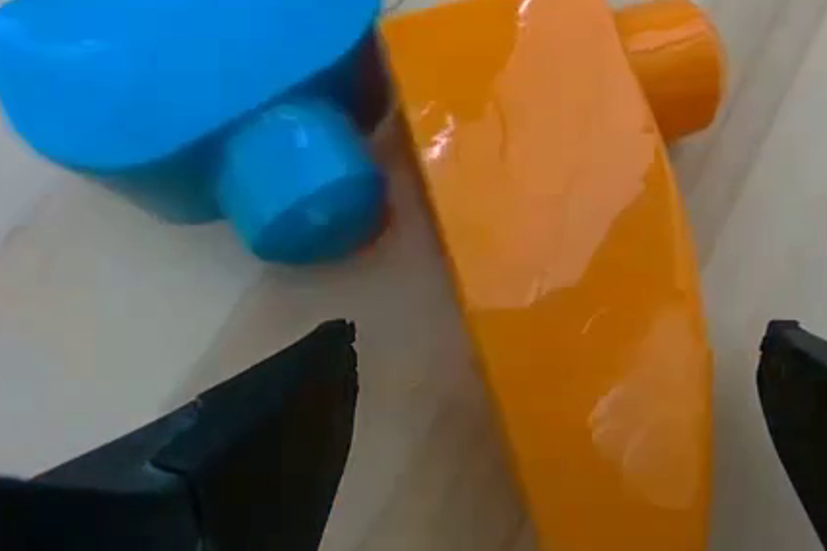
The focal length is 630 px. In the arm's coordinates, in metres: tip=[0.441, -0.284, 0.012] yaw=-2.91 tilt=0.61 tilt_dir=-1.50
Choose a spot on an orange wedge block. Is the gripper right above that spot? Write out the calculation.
Orange wedge block: at (562, 264)
Going straight down, the gripper lands at: (562, 348)
Gap right in the picture ~ -0.004 m
Gap up in the picture ~ 0.010 m
Picture right, in the arm's axes = (cos(yaw), sin(yaw)) = (cos(-2.91), sin(-2.91)) = (-0.973, -0.230)
Picture up, in the arm's axes = (-sin(yaw), cos(yaw)) = (0.230, -0.973)
Move = gap right * picture right + gap up * picture up = -0.004 * (-0.973, -0.230) + 0.010 * (0.230, -0.973) = (0.006, -0.009) m
New position = tip + move = (0.441, -0.284) + (0.006, -0.009) = (0.447, -0.293) m
Length of the move = sqrt(0.006**2 + (-0.009)**2) = 0.011 m
Lined up (within 0.02 m)? 0.011 < 0.02, so yes
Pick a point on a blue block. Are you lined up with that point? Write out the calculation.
Blue block: at (197, 57)
Going straight down, the gripper lands at: (562, 348)
Gap right in the picture ~ -0.060 m
Gap up in the picture ~ 0.043 m
Picture right, in the arm's axes = (cos(yaw), sin(yaw)) = (cos(-2.91), sin(-2.91)) = (-0.973, -0.230)
Picture up, in the arm's axes = (-sin(yaw), cos(yaw)) = (0.230, -0.973)
Move = gap right * picture right + gap up * picture up = -0.060 * (-0.973, -0.230) + 0.043 * (0.230, -0.973) = (0.068, -0.028) m
New position = tip + move = (0.441, -0.284) + (0.068, -0.028) = (0.509, -0.312) m
Length of the move = sqrt(0.068**2 + (-0.028)**2) = 0.074 m
Lined up (within 0.02 m)? 0.074 >= 0.02, so no
